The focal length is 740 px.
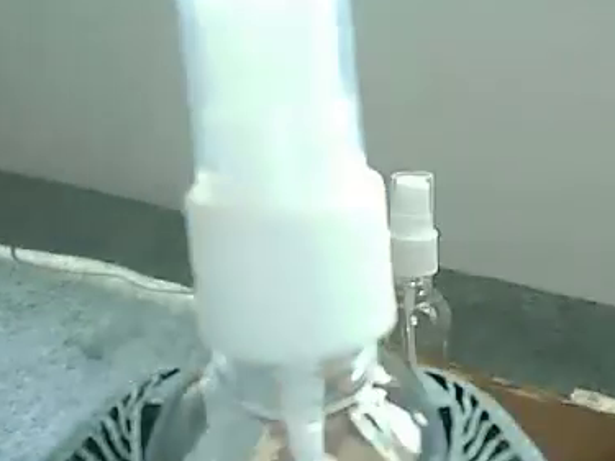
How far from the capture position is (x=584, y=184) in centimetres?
45.3

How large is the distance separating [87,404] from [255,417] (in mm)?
328

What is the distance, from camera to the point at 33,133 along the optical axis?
63.5 centimetres

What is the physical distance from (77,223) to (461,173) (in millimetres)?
294

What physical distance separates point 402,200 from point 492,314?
0.199m

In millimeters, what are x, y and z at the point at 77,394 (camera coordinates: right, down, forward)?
(-125, 89, 406)

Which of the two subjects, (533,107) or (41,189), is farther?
(41,189)

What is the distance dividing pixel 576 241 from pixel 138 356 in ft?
0.925

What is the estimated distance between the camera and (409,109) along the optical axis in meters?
0.481

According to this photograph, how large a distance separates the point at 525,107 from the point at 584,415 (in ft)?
0.647

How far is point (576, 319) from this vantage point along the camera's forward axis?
0.464 meters

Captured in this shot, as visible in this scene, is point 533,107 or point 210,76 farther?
point 533,107

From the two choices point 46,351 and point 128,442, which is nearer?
point 128,442

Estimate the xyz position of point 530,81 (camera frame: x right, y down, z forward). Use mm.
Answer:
(134, -89, 441)

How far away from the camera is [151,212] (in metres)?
0.591

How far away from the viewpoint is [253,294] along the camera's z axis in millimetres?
91

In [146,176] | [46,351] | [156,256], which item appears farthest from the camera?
[146,176]

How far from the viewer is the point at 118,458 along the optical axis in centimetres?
9.7

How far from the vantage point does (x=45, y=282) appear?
505 mm

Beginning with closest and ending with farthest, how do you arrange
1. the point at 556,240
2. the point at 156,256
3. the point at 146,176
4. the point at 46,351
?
the point at 46,351, the point at 556,240, the point at 156,256, the point at 146,176

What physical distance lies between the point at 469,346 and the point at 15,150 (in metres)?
0.433

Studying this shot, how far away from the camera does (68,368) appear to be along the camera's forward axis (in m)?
0.426

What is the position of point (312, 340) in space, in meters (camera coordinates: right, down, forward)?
(0.001, 0.014, 0.093)
